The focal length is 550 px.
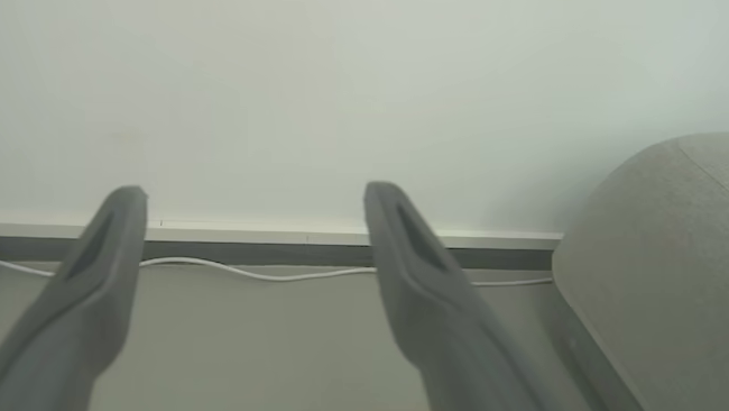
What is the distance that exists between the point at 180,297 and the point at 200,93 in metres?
0.280

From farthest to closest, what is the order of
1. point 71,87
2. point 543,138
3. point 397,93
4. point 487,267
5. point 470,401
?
point 487,267
point 543,138
point 397,93
point 71,87
point 470,401

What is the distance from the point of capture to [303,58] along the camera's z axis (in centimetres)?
60.1

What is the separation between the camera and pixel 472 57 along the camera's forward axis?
0.656 meters

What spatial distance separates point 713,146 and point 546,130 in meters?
0.186

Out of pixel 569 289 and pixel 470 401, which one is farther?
pixel 569 289

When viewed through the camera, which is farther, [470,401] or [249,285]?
[249,285]

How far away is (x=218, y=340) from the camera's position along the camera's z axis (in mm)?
685

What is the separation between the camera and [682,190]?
0.606 metres

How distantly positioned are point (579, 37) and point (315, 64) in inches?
12.29

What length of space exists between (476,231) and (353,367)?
0.291 metres

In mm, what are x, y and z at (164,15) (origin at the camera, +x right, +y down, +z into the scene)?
(-204, -195, 523)

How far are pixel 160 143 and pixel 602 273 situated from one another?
0.526m

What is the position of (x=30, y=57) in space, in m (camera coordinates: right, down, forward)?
(-0.350, -0.152, 0.514)

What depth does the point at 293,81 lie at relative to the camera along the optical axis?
617 millimetres

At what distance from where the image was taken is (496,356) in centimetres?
7.3

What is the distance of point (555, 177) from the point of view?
32.79 inches

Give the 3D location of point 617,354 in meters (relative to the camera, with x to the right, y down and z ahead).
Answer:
(0.263, 0.154, 0.662)

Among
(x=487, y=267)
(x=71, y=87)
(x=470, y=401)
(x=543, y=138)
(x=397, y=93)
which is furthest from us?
(x=487, y=267)

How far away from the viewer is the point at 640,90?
2.468ft

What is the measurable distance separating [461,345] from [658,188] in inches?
24.52

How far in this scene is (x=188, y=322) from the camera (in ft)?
2.273

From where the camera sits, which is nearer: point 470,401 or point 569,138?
point 470,401
